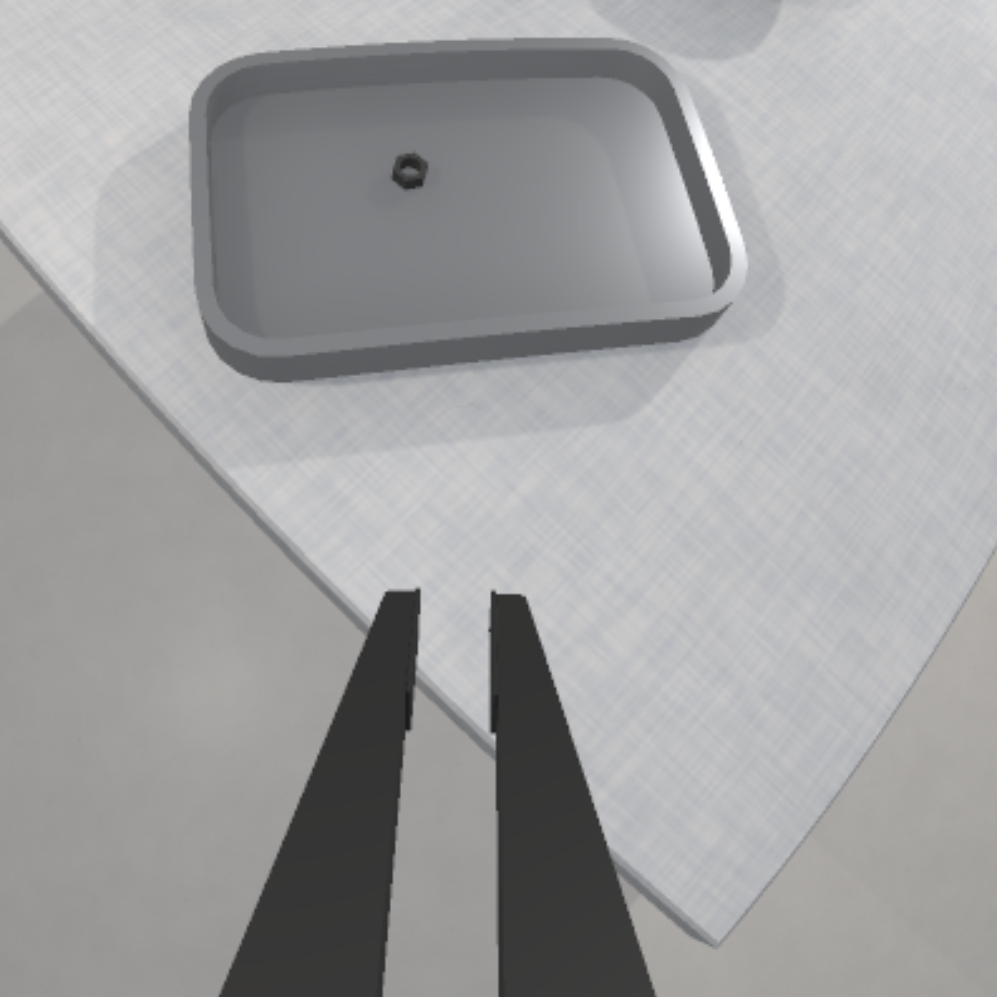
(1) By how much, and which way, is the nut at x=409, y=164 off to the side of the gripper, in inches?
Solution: That's 0.9 inches left.
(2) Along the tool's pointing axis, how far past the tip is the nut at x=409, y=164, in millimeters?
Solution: 249 millimeters or so.
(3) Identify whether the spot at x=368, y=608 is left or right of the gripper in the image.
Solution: Left, judging by the image.
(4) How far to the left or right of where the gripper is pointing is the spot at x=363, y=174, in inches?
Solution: 1.6 inches left to line up with the spot at x=363, y=174.
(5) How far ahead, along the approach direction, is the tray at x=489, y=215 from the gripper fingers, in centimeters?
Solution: Close to 23.8 centimeters.
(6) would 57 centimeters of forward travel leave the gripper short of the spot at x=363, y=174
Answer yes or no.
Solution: no
